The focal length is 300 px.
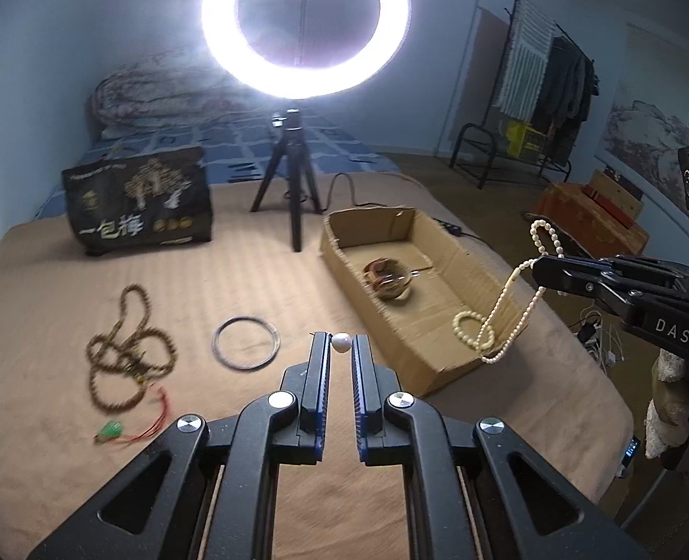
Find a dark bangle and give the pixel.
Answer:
[245, 344]

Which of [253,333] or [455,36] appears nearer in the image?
[253,333]

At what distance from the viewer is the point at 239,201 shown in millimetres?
505

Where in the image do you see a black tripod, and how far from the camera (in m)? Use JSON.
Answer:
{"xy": [292, 181], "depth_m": 0.401}

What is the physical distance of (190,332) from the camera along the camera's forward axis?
0.291 meters

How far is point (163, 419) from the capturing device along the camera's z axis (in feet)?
0.699

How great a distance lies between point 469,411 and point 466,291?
0.174 metres

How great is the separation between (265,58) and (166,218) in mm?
253

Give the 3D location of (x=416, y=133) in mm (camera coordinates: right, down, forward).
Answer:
(532, -1065, 1934)

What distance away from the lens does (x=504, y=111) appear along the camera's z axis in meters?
1.551

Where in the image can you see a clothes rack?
(567,84)

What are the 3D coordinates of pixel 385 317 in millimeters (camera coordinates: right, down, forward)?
(39, 36, 275)

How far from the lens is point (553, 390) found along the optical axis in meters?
0.303

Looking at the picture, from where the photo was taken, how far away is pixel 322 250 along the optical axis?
42.0 cm

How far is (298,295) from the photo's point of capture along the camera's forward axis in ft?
1.189

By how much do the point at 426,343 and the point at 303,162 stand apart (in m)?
0.315

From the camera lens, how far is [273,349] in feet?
0.981

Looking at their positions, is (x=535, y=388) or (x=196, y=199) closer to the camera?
(x=535, y=388)

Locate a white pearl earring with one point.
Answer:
(341, 341)

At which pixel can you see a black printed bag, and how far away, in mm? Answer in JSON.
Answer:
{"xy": [138, 209], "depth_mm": 333}

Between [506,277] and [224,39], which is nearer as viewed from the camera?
[224,39]

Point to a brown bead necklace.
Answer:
[129,349]

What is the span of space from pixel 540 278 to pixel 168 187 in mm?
421
